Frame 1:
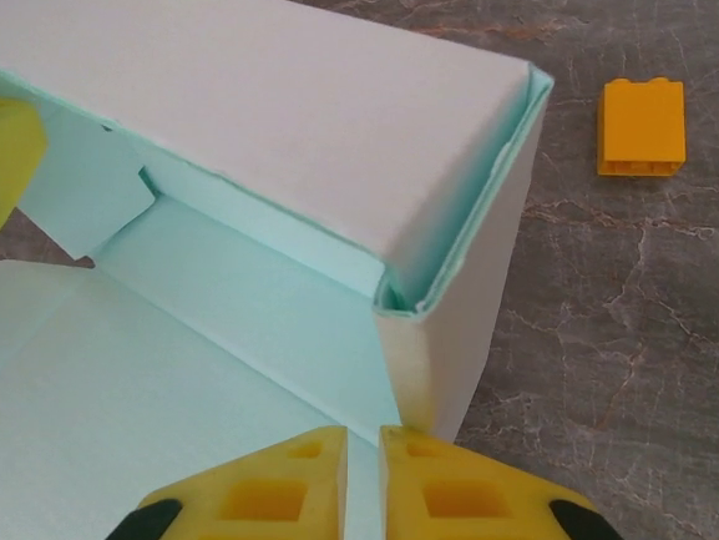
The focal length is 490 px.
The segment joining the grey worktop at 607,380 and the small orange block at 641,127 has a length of 11.0cm.
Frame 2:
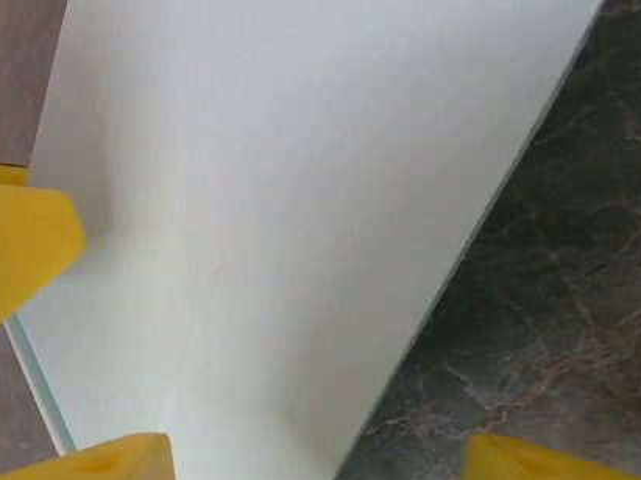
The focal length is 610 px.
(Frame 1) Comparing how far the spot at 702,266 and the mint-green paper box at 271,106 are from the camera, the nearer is the mint-green paper box at 271,106.
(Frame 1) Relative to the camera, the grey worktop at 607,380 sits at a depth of 20.3cm.
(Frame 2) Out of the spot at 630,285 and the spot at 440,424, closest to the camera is the spot at 630,285.
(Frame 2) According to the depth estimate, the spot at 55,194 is 13.1cm from the camera.
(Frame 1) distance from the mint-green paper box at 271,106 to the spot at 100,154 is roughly 12.7cm
